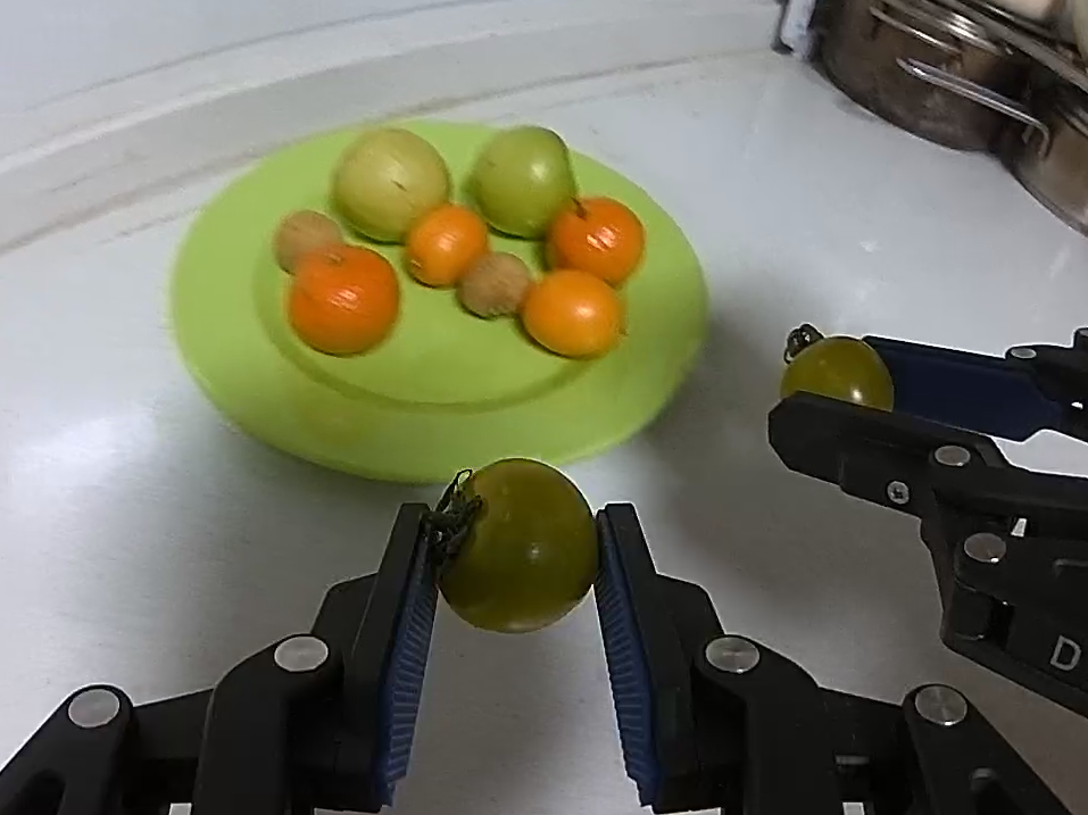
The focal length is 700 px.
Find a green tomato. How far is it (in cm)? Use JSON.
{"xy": [520, 549], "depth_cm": 10.6}
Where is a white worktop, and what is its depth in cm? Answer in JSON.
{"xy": [13, 543], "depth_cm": 18.7}
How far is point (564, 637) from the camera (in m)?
0.197
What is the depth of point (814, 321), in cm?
31.4
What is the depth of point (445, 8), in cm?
38.9
